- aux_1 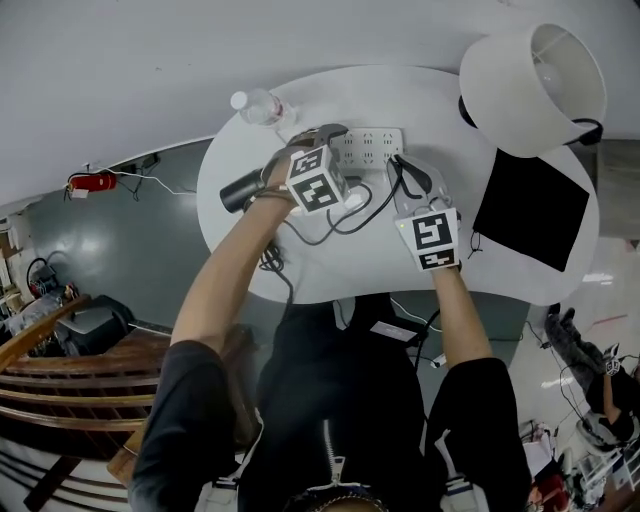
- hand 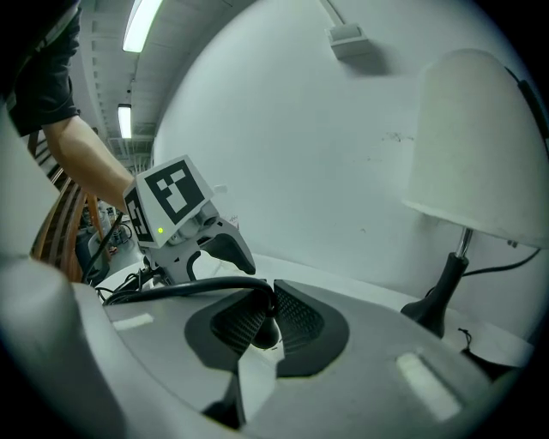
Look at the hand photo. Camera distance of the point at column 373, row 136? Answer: 18.5 centimeters
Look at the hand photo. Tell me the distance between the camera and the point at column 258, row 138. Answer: 34.8 centimeters
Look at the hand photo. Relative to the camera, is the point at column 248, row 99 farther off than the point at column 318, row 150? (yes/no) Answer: Yes
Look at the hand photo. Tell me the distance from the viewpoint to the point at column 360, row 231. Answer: 23.8 centimeters
